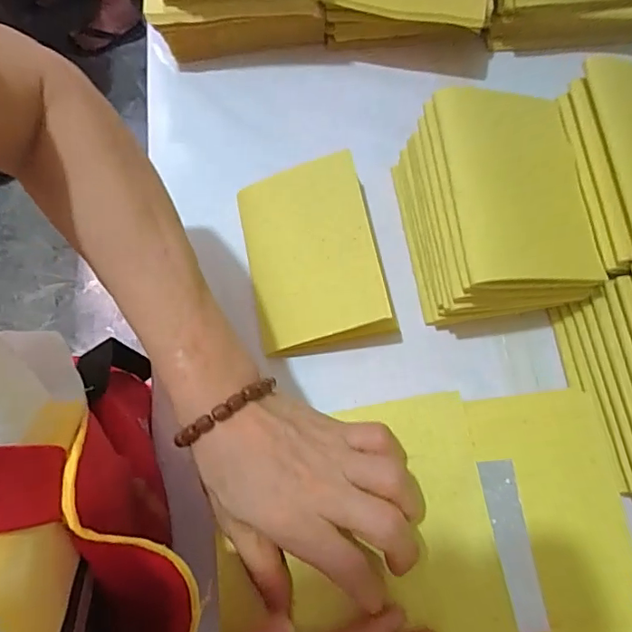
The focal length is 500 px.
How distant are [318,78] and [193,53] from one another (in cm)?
13.3

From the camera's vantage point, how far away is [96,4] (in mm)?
1580

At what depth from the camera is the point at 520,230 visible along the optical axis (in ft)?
1.215

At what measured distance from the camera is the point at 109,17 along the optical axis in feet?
5.290

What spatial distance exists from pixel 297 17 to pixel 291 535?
1.523 feet

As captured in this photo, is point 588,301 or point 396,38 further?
point 396,38

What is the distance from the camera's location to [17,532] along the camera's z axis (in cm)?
15.5

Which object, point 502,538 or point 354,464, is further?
point 502,538

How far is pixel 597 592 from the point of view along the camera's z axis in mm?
266

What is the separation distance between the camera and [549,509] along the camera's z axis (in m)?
0.281

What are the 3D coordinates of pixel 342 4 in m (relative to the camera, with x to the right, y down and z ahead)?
(0.025, -0.295, 0.478)

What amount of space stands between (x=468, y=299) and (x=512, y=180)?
0.097 meters

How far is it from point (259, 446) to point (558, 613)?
0.181 m

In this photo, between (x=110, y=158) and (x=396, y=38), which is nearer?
(x=110, y=158)

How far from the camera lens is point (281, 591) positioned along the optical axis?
0.820 feet

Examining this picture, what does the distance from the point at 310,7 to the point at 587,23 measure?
0.283 m

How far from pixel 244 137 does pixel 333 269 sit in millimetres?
191

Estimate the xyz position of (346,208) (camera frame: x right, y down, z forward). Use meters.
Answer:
(0.026, -0.090, 0.424)

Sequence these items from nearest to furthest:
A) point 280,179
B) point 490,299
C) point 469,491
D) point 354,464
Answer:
1. point 354,464
2. point 469,491
3. point 490,299
4. point 280,179

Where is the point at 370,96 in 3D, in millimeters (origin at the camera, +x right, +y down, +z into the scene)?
(57, -230, 527)

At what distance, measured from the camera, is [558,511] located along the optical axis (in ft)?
0.919

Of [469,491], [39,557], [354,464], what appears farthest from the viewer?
[469,491]

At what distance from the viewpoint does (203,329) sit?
0.272 m
